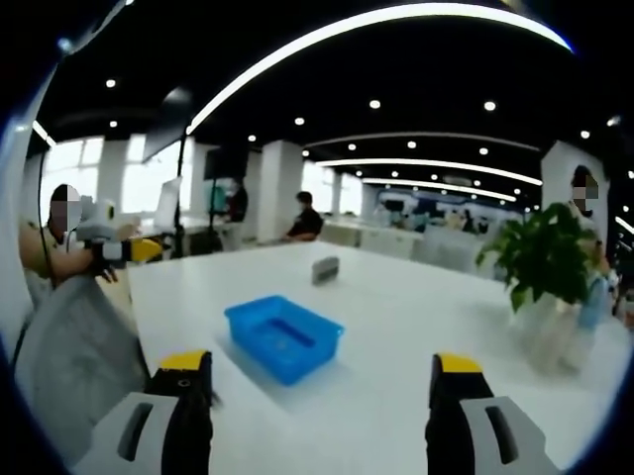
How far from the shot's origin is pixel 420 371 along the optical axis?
267mm

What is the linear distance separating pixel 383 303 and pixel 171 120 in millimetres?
1139

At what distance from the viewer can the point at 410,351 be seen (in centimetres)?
32.0

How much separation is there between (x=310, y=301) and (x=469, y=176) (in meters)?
5.335

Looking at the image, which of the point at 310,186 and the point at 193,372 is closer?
the point at 193,372

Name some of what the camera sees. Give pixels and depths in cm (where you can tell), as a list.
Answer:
- potted plant [545, 259]
- container [284, 339]: 33.8 cm

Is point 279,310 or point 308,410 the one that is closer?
point 308,410

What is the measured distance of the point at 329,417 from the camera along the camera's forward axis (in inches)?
7.50

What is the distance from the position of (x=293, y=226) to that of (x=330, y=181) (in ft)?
10.680

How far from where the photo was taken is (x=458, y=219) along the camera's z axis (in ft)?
13.503

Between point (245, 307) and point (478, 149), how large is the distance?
4549mm

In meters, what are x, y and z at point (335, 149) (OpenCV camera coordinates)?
(0.375, -2.502, 4.622)

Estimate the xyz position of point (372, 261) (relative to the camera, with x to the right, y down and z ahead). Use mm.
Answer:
(251, 39, 972)

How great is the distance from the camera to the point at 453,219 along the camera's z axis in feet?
13.748

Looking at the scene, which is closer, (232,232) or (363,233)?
(232,232)

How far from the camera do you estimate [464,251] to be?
4.313ft

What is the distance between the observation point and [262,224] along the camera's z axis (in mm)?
4174

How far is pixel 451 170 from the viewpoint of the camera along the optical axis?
4085 millimetres
